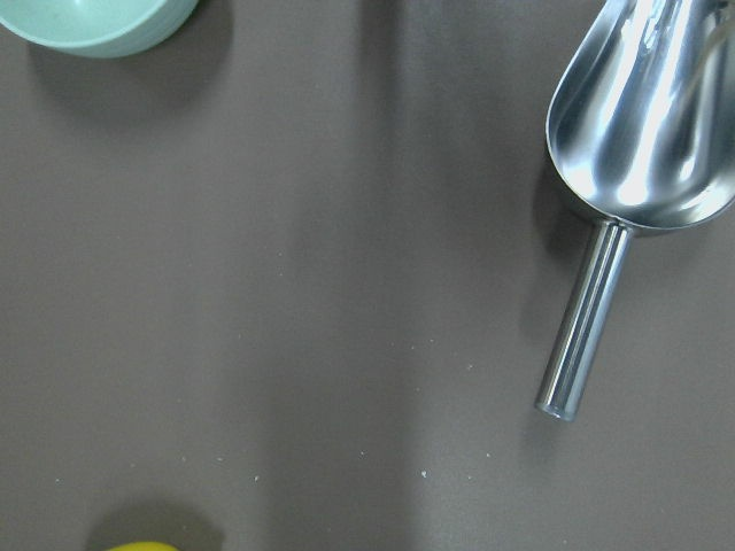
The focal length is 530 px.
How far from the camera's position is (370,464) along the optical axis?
11.85 inches

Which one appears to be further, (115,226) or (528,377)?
(115,226)

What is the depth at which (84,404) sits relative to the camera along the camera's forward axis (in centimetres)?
32.3

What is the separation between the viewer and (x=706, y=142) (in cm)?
25.6

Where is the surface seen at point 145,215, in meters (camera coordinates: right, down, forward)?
(-0.136, -0.036, 0.323)

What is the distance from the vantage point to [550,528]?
288mm

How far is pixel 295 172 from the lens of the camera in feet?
1.024

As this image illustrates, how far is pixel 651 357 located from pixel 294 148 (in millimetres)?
230

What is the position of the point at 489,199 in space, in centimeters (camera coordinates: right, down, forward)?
(6.8, -4.2, 29.8)

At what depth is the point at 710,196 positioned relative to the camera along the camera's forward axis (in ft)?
0.814

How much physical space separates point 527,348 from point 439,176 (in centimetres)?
10.8

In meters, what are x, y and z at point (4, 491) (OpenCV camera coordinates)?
(-0.227, 0.136, 0.328)

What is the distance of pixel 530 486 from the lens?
0.951ft

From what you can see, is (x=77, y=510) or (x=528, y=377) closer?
(x=528, y=377)

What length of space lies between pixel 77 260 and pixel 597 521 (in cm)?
33.7

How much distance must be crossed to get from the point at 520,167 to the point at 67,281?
28.0 centimetres

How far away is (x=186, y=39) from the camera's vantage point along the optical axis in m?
0.323

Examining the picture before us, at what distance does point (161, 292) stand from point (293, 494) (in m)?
0.142

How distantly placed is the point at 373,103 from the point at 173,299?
165mm

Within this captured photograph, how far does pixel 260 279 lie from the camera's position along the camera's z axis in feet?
1.025
